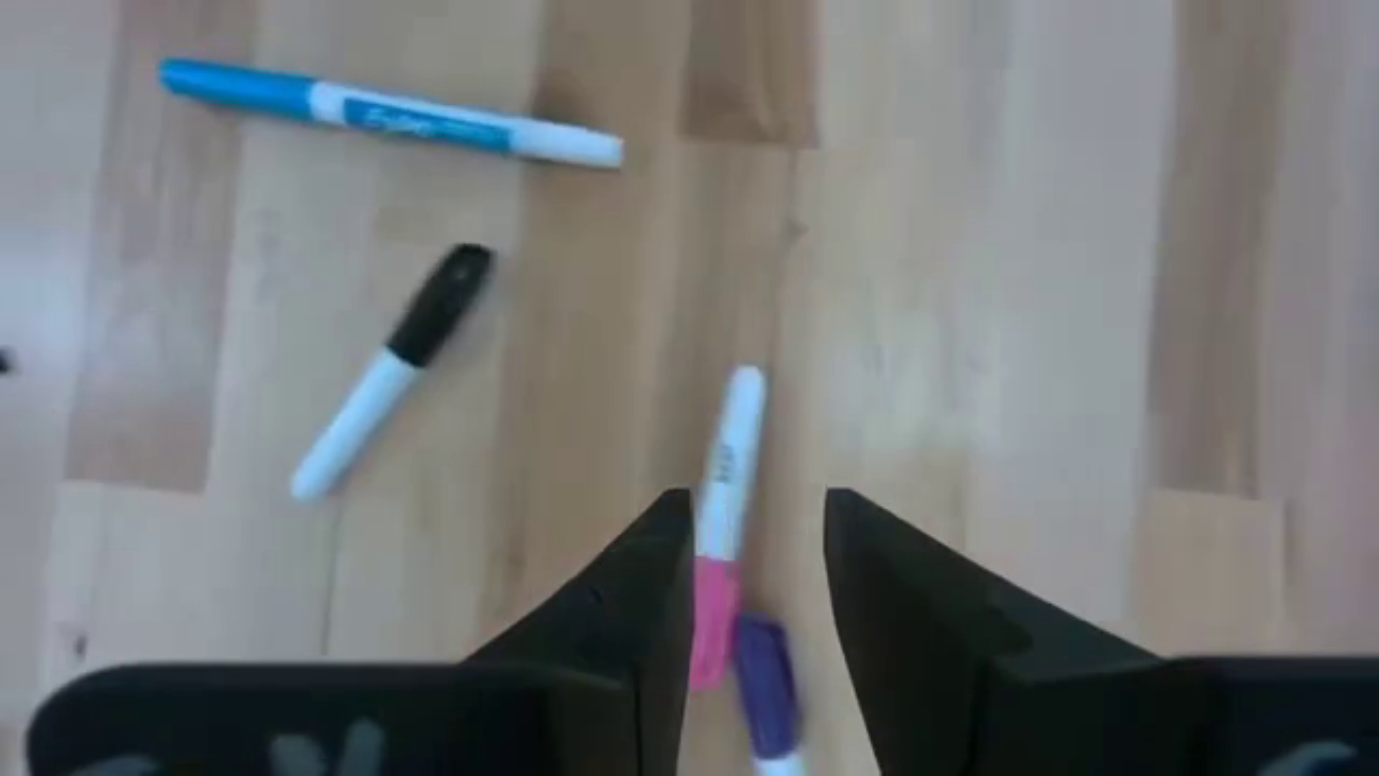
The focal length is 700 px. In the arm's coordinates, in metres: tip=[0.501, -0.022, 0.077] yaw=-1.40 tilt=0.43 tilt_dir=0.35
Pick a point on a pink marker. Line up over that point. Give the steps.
Pink marker: at (725, 492)
Where the gripper would land: (755, 480)
Offset right in the image ≈ -0.008 m
Offset up in the image ≈ -0.004 m
Image right, in the arm's axes = (cos(yaw), sin(yaw)) = (cos(-1.40), sin(-1.40)) = (0.170, -0.985)
Image up, in the arm's axes = (-sin(yaw), cos(yaw)) = (0.985, 0.170)
Move = offset right × image right + offset up × image up = -0.008 × (0.170, -0.985) + (-0.004) × (0.985, 0.170) = (-0.005, 0.007) m
Goal = tip + move = (0.501, -0.022) + (-0.005, 0.007) = (0.496, -0.015) m
Distance to move = √((-0.005)² + 0.007²) = 0.009 m
Lined up already (within 0.02 m)? 0.009 < 0.02, so yes
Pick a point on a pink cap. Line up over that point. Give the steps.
Pink cap: at (716, 572)
Where the gripper would land: (755, 480)
Offset right in the image ≈ -0.009 m
Offset up in the image ≈ -0.024 m
Image right, in the arm's axes = (cos(yaw), sin(yaw)) = (cos(-1.40), sin(-1.40)) = (0.170, -0.985)
Image up, in the arm's axes = (-sin(yaw), cos(yaw)) = (0.985, 0.170)
Move = offset right × image right + offset up × image up = -0.009 × (0.170, -0.985) + (-0.024) × (0.985, 0.170) = (-0.025, 0.005) m
Goal = tip + move = (0.501, -0.022) + (-0.025, 0.005) = (0.476, -0.017) m
Distance to move = √((-0.025)² + 0.005²) = 0.025 m
Lined up already (within 0.02 m)? 0.025 ≥ 0.02, so no
